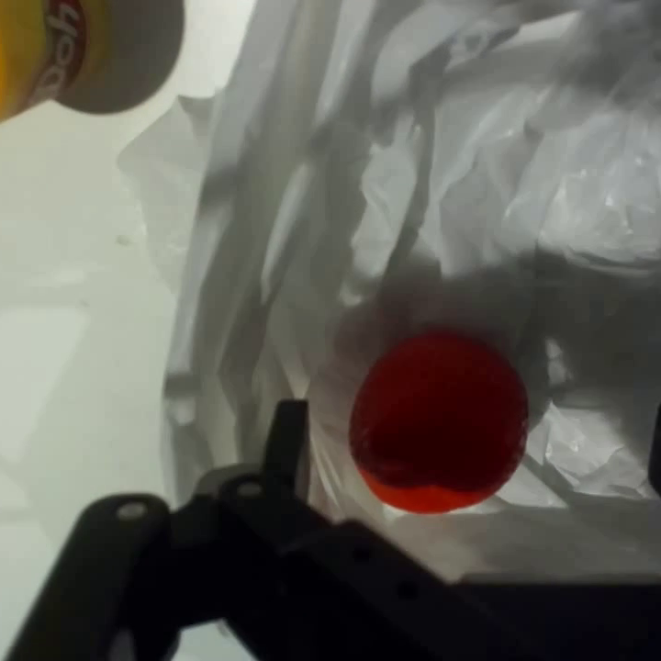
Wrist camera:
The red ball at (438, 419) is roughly 0.040 metres across.
